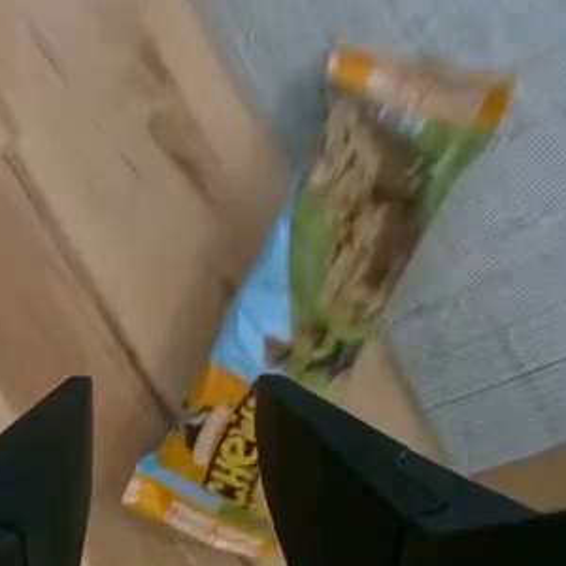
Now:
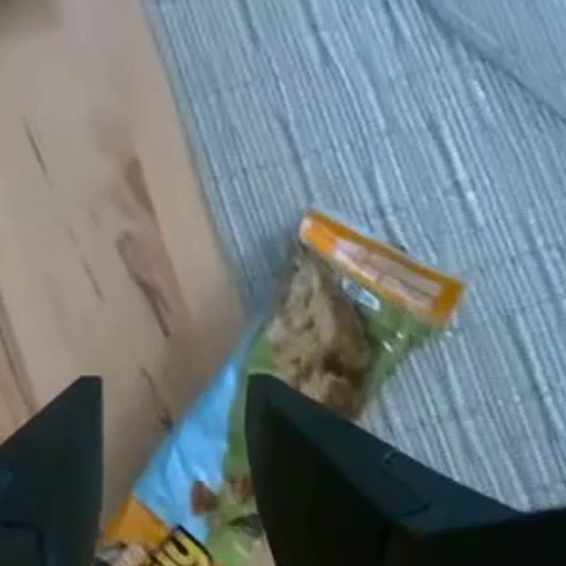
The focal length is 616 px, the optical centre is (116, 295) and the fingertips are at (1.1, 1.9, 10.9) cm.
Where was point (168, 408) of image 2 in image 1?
[227, 278]
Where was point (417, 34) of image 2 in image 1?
out of view
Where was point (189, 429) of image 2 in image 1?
[251, 290]
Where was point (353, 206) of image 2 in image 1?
[379, 28]
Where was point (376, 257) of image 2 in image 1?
[412, 77]
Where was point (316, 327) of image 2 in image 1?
[359, 162]
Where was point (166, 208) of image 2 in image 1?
[188, 78]
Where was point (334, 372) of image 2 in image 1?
[386, 202]
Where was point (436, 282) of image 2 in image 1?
[479, 89]
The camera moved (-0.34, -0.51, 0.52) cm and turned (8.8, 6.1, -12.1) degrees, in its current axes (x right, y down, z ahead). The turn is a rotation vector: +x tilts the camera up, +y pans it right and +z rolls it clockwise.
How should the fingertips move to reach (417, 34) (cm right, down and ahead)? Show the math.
Match in image 1: out of view, so can't triangulate
Estimated depth: about 16.5 cm
Right of the camera: about 8.2 cm
Down from the camera: about -7.1 cm
From the fingertips = (right, down, depth) - fingertips = (8.2, -7.1, 16.5) - (1.1, 1.9, 10.9) = (7.1, -9.0, 5.6) cm
Between the fingers? no
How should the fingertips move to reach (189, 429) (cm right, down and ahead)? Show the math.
Match in image 1: (251, 290)
Lens distortion: small
Corrected for the turn = (251, 290) rotated by (-8.8, -6.1, 12.1) degrees = (173, 405)
Disparity in y = 405 - 429 = -24 px
Pixels from centre = 405 - 295 = 110 px
Depth = (focal length * move down - pixels from centre * move ahead) / disparity = (616 * (-0.51) - 110 * 0.52) / (-24) = (-314.16 - 57.2) / (-24) = -371.36 / (-24) = 15.5 cm
Right of the camera = (x - centre x) * depth / focal length = (189 - 116) * 15.5 / 616 = 1.8 cm
Down from the camera = (y - centre y) * depth / focal length = (429 - 295) * 15.5 / 616 = 3.4 cm
From the fingertips = (right, down, depth) - fingertips = (1.8, 3.4, 15.5) - (1.1, 1.9, 10.9) = (0.7, 1.5, 4.6) cm
Between the fingers? no
